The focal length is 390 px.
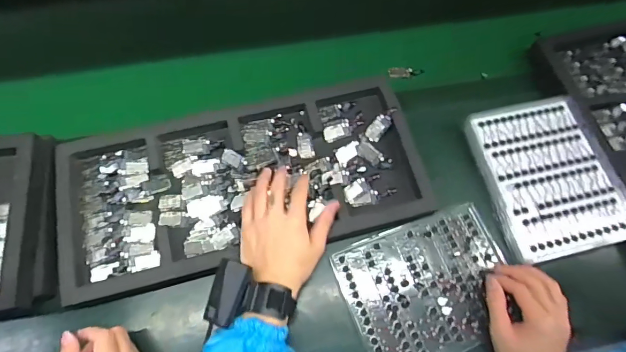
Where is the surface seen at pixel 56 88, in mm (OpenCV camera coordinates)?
(-463, -158, 713)

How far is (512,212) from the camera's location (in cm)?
53.4

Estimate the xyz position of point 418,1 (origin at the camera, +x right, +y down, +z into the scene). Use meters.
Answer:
(0.227, -0.378, 0.852)

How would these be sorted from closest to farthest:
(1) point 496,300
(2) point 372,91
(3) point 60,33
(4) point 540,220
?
1. (1) point 496,300
2. (4) point 540,220
3. (2) point 372,91
4. (3) point 60,33

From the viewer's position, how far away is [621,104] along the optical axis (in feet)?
1.964

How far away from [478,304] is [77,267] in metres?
0.513

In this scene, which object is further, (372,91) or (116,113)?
(116,113)

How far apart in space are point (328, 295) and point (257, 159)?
0.211 m

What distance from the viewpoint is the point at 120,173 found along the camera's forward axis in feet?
1.787

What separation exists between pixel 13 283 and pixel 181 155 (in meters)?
0.247

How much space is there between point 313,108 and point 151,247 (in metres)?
0.293

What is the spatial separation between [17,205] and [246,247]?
0.942 feet

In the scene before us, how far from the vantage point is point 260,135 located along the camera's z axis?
1.889 ft

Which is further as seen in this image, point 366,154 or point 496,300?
point 366,154

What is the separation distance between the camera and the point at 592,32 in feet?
2.056

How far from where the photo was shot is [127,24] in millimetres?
730

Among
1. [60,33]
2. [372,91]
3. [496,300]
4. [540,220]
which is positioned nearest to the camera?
[496,300]

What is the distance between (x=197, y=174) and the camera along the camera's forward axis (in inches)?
21.78

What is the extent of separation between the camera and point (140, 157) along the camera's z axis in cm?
55.4

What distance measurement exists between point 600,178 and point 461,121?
210 mm

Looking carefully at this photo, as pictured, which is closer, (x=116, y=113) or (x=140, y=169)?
(x=140, y=169)

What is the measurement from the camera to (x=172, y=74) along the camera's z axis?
0.781 metres

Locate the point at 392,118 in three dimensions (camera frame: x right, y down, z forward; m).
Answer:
(0.116, -0.084, 0.573)
